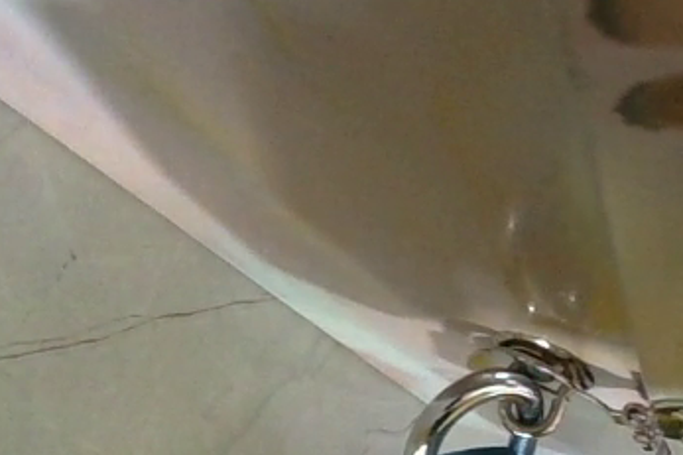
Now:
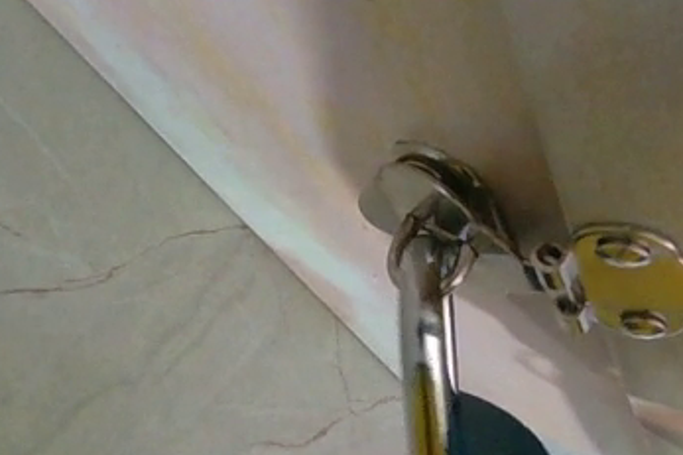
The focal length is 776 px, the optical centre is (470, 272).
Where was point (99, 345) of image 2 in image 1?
[280, 340]
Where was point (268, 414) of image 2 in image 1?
[379, 401]
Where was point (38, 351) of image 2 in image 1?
[246, 345]
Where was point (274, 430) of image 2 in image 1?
[382, 414]
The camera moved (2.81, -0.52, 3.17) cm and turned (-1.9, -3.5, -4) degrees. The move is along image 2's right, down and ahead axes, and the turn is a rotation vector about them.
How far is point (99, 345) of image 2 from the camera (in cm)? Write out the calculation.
In image 1: (280, 340)
Lens distortion: small
Without the rotation = (280, 340) rotated by (1.9, 3.5, 4) degrees = (327, 302)
Disparity in x = 327 - 99 = 228 px
Pixels from centre = 327 - 470 = -143 px
Depth = (focal length · move right - pixels from centre · move ahead) / disparity = (776 · 2.81 - (-143) · 3.17) / 228 = (2180.56 - (-453.31)) / 228 = 2633.87 / 228 = 11.6 cm
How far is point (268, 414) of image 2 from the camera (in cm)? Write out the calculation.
In image 1: (379, 401)
Lens distortion: small
Without the rotation = (379, 401) rotated by (1.9, 3.5, 4) degrees = (419, 369)
Disparity in x = 419 - 268 = 151 px
Pixels from centre = 419 - 470 = -51 px
Depth = (focal length · move right - pixels from centre · move ahead) / disparity = (776 · 2.81 - (-51) · 3.17) / 151 = (2180.56 - (-161.67)) / 151 = 2342.23 / 151 = 15.5 cm
